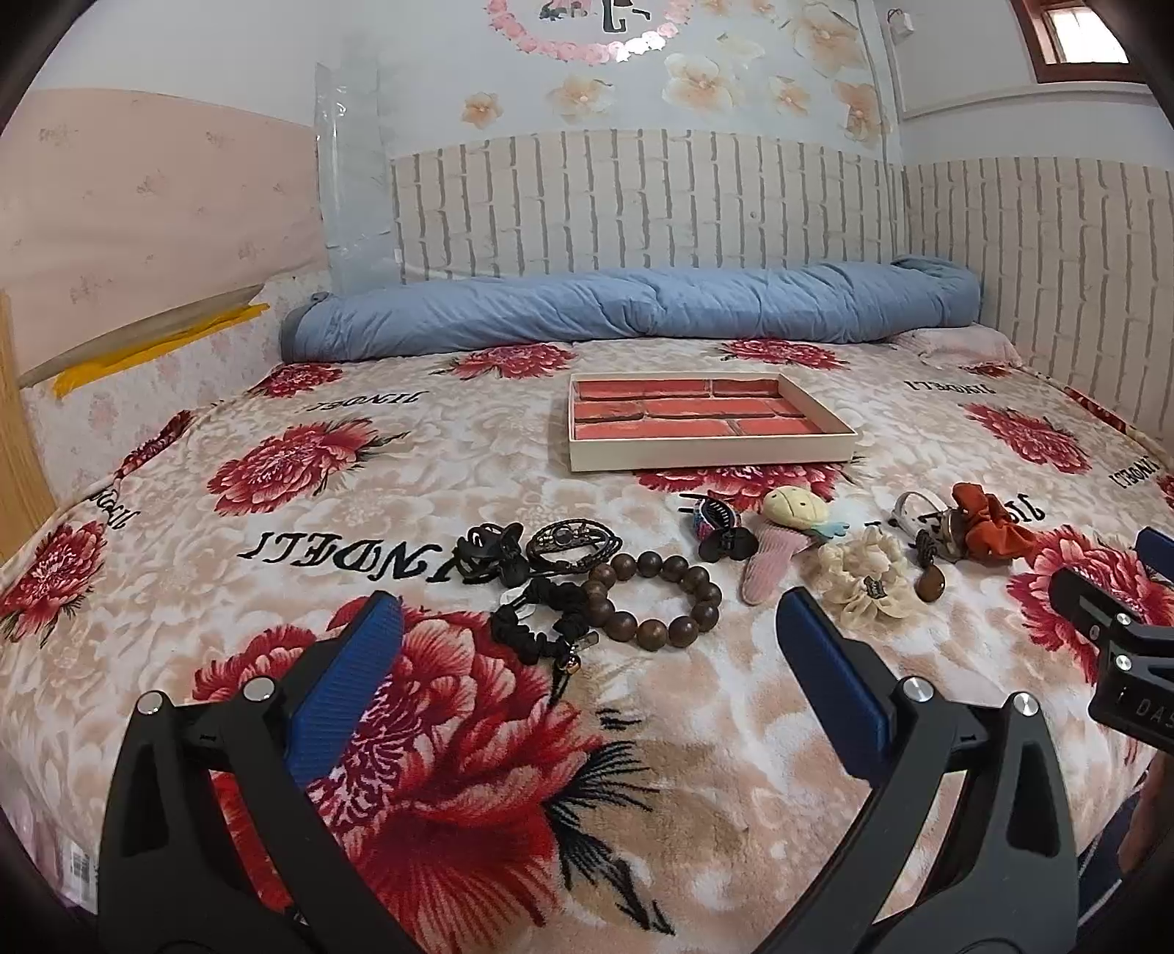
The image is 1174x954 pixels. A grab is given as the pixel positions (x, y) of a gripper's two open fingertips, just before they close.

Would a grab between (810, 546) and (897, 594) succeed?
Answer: No

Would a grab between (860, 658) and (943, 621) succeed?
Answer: No

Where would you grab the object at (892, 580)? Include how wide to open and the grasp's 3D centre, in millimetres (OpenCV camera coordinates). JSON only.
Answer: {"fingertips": [[809, 573], [908, 579]], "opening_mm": 83, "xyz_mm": [199, 79, 278]}

